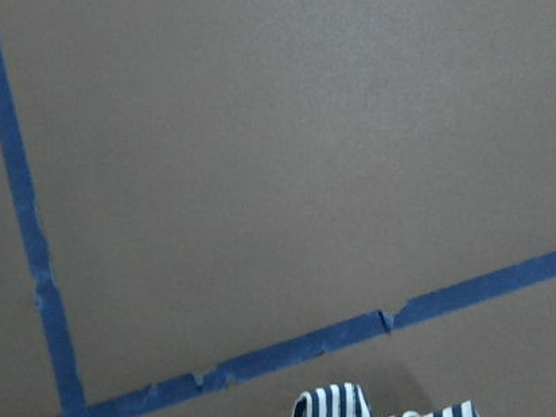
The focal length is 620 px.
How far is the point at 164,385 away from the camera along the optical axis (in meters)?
0.240

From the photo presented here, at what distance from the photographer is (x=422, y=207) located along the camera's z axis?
25.6cm

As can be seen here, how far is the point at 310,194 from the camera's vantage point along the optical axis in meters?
0.260

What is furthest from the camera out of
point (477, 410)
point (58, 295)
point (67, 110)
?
point (67, 110)

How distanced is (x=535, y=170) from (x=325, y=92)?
0.312ft

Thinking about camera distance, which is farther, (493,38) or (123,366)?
(493,38)

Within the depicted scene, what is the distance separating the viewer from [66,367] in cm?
24.4

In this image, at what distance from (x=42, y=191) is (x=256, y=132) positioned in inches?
3.73

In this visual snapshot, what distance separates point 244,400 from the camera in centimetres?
23.6

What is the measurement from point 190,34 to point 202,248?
10.1 centimetres

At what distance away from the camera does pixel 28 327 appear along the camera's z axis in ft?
0.820

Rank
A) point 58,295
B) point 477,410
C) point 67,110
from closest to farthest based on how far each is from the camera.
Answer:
point 477,410, point 58,295, point 67,110

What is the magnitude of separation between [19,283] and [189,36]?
0.130m

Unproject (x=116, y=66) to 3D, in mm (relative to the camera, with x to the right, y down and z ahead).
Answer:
(-73, -64, 282)

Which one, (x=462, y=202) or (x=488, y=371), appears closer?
(x=488, y=371)

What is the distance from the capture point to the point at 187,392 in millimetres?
239

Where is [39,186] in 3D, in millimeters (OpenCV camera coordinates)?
(-102, -9, 268)

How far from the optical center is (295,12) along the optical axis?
0.942 feet

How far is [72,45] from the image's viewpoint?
28.7cm

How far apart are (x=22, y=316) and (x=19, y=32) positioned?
13.2 centimetres

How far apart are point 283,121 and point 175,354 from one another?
0.107m

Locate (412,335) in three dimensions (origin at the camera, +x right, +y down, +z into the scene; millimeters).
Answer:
(52, 49, 241)
